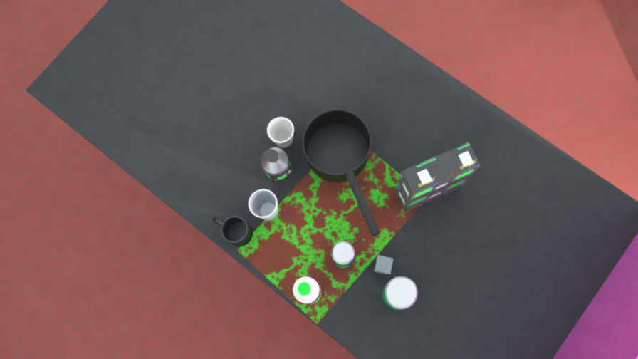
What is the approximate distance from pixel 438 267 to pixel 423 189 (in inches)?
10.71

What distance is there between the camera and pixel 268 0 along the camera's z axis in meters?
1.653

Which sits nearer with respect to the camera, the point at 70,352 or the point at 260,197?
the point at 260,197

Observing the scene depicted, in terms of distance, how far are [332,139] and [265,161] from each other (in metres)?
0.218

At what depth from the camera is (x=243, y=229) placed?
1.502 m

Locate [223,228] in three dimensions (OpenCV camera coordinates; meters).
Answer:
(-0.236, 0.120, 1.441)

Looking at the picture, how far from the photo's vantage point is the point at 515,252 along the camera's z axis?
1460 mm

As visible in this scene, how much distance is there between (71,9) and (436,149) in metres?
1.720

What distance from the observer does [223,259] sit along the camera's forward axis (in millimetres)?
2156

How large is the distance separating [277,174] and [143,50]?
556 mm

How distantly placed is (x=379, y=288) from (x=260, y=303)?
2.530 feet

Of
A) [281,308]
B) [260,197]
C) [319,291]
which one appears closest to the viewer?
[319,291]

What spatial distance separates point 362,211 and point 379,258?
133mm

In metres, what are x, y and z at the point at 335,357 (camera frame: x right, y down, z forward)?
(0.059, 0.624, 2.058)

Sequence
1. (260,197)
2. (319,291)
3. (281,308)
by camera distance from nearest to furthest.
(319,291)
(260,197)
(281,308)

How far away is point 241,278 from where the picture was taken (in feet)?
7.010

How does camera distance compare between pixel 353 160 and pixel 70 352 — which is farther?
pixel 70 352

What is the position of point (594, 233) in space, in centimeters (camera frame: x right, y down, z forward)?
(68.8, 13.6, 146.1)

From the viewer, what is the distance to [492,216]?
1483 millimetres

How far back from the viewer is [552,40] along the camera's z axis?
2289 mm

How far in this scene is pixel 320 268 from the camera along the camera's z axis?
4.836 ft

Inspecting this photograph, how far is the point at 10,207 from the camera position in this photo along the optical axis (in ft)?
7.353
